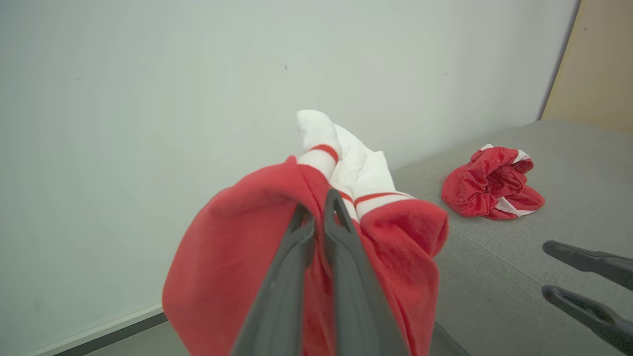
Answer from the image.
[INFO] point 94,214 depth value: 448 millimetres
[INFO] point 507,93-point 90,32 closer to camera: point 90,32
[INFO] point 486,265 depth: 407 millimetres
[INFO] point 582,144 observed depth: 704 millimetres
